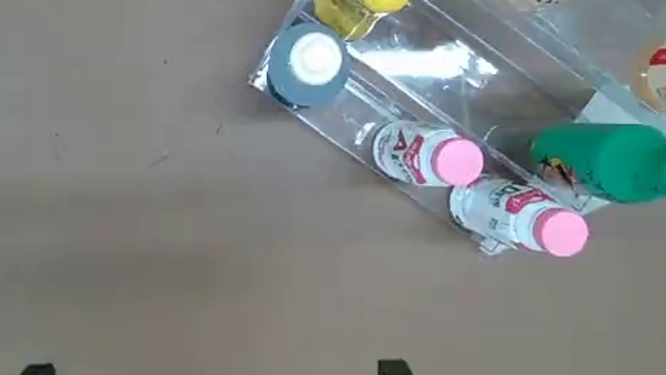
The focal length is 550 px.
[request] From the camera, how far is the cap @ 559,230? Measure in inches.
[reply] 18.0 in
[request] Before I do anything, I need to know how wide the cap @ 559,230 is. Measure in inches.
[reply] 1.7 in
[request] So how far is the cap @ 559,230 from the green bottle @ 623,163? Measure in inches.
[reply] 2.8 in
